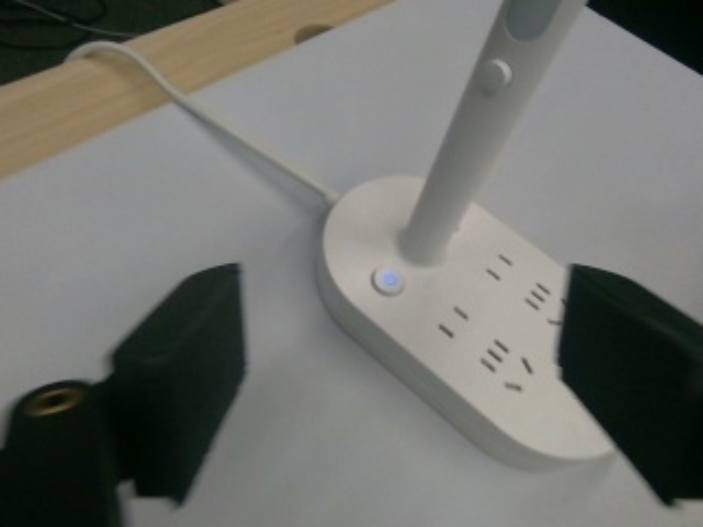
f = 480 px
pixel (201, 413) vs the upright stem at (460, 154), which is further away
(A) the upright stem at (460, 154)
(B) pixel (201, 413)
(A) the upright stem at (460, 154)
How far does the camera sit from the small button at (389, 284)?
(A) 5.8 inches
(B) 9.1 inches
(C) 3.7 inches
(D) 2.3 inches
(B) 9.1 inches
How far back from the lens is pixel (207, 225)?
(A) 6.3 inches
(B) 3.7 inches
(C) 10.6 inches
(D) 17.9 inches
(C) 10.6 inches
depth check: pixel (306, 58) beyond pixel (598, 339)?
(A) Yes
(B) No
(A) Yes
